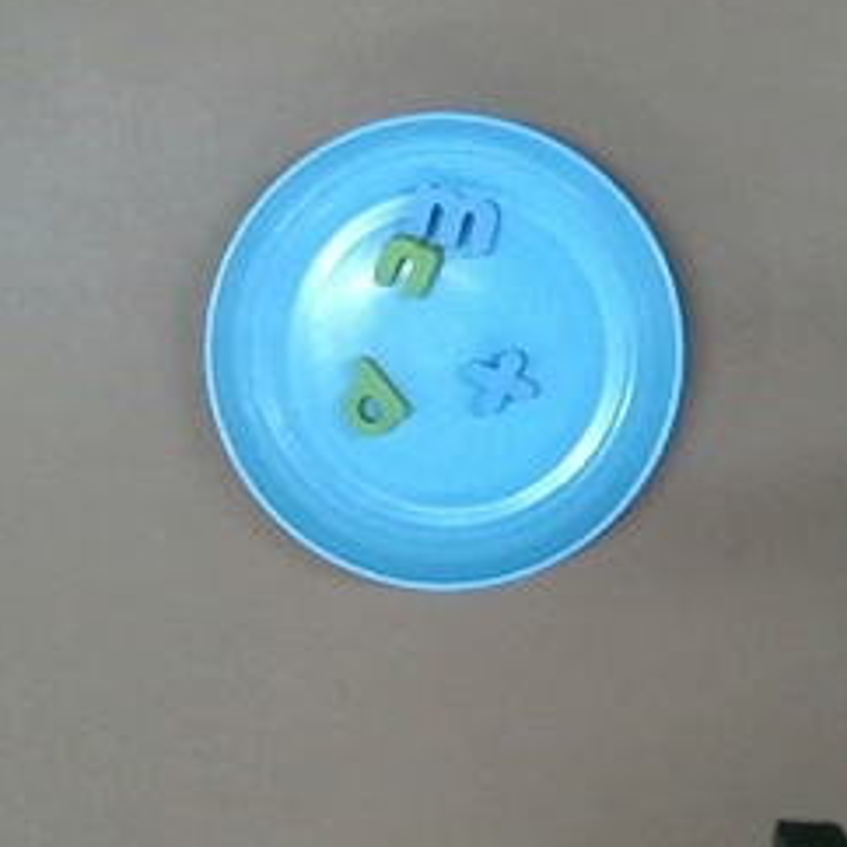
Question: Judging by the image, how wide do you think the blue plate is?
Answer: Approx. 20.1 centimeters

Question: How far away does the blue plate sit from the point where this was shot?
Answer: Approx. 59.0 centimeters

